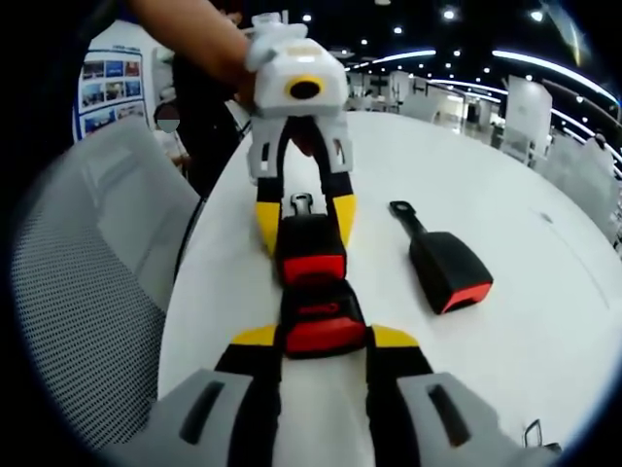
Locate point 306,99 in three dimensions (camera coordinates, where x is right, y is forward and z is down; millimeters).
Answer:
(-8, 130, -106)

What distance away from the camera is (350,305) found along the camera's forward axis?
0.114 m

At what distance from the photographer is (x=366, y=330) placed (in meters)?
0.106

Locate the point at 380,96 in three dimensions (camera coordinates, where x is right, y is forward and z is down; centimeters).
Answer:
(166.4, 427.9, -375.5)

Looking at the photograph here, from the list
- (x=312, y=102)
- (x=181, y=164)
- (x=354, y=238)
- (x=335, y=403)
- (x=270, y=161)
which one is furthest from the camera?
(x=181, y=164)

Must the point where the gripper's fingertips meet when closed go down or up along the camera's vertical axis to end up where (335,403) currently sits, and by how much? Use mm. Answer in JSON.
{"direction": "down", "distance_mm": 31}

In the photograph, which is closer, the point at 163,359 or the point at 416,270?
the point at 163,359

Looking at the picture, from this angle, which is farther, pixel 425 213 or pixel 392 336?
pixel 425 213

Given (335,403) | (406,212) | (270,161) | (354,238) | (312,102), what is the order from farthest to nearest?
(406,212), (354,238), (270,161), (312,102), (335,403)

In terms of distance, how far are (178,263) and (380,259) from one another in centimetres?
20.5

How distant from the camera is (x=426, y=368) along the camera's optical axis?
2.45 inches

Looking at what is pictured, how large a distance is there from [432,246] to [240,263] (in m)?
0.169

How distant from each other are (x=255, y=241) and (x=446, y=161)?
475mm

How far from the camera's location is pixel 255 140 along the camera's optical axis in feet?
0.516

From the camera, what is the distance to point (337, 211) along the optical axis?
173 mm

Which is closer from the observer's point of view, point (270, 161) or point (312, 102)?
point (312, 102)

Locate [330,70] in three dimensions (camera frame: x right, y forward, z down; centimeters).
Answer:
(1.0, 11.0, -12.0)

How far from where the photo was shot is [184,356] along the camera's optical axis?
0.108 meters

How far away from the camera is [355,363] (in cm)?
10.9

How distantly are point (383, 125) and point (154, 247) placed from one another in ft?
2.951

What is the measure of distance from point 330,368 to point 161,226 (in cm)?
23.5

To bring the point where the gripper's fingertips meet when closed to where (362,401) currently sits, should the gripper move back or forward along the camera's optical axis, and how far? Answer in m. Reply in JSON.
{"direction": "back", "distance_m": 0.036}

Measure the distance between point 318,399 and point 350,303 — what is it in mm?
62

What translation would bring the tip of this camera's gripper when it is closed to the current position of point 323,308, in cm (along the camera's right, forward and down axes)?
(-0.1, -1.4, -2.3)

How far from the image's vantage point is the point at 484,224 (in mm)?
212

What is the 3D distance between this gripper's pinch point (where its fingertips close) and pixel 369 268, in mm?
71

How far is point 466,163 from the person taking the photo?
405 mm
